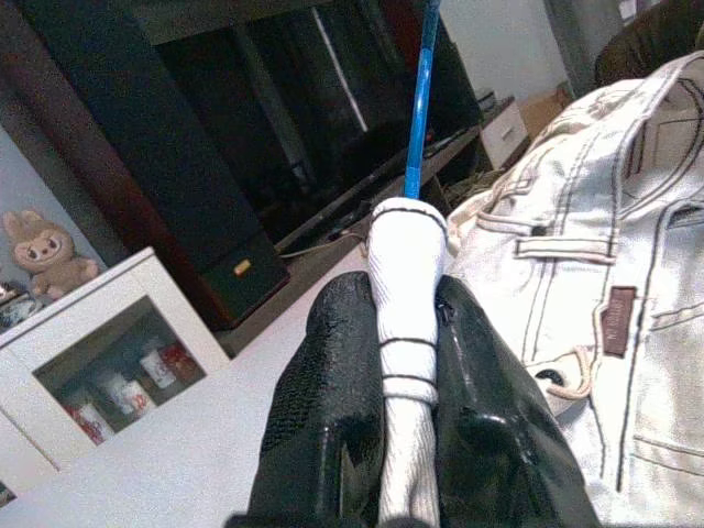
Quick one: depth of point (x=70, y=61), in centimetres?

The camera sees point (x=70, y=61) at a depth of 93.9 centimetres.

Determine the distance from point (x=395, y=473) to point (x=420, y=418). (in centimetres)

distance from point (x=395, y=473) to point (x=420, y=418) is roughly 0.8 centimetres

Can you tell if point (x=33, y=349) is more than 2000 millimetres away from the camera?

No

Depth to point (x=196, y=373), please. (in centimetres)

In camera coordinates, point (x=196, y=373) has a depth of 101.2 centimetres.

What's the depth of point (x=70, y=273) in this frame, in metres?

Point (x=70, y=273) is at a depth of 1.094 metres.

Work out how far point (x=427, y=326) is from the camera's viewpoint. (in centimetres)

The estimated depth of point (x=427, y=326) from the camera is 7.3 centimetres.

